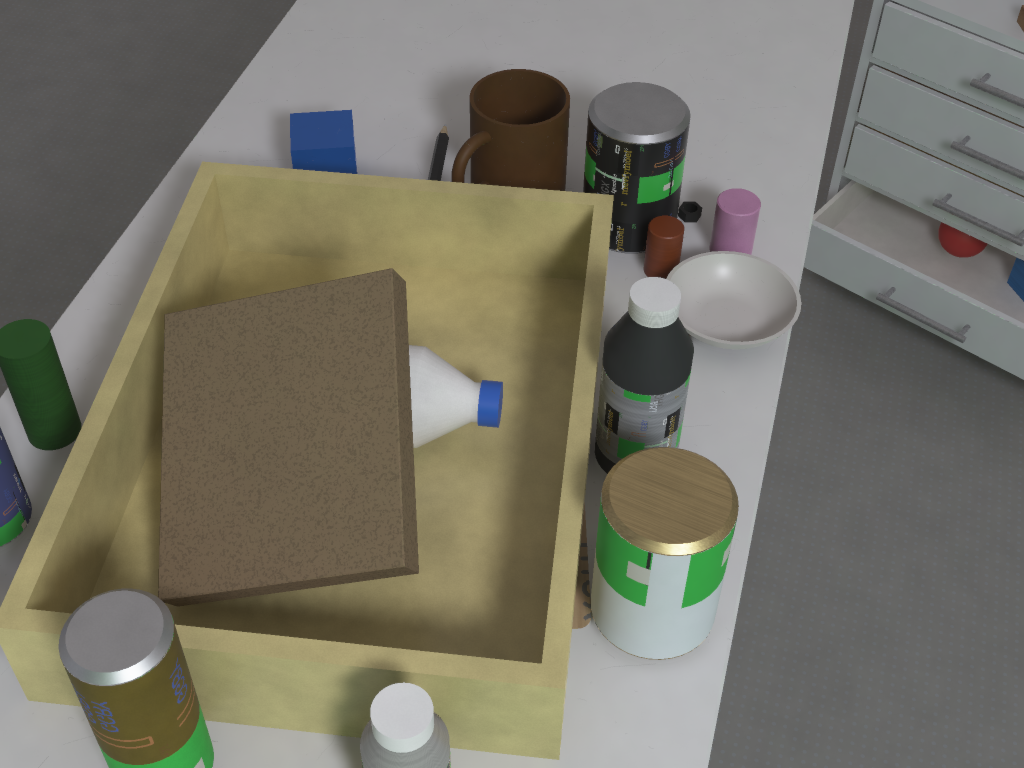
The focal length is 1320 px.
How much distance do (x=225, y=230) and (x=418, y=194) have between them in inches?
6.15

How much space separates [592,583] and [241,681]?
20.9cm

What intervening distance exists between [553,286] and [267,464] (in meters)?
0.298

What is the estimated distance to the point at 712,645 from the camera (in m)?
0.772

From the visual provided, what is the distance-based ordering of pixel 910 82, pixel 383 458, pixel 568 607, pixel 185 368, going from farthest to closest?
pixel 910 82 → pixel 185 368 → pixel 383 458 → pixel 568 607

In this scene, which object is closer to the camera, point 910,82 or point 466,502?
point 466,502

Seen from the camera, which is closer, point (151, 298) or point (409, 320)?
point (151, 298)

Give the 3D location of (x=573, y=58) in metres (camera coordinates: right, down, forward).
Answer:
(0.056, -0.294, 1.194)

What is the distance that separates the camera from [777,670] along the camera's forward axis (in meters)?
1.766

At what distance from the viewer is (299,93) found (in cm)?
115.1

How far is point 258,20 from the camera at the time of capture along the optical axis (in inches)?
112.39

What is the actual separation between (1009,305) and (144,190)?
60.24 inches

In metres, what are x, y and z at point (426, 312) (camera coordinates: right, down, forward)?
(-0.062, -0.052, 0.959)

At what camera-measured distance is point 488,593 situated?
2.598 ft

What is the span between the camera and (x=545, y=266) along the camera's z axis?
979 mm

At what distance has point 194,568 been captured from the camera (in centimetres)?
76.2

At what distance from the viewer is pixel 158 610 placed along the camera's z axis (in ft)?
2.055
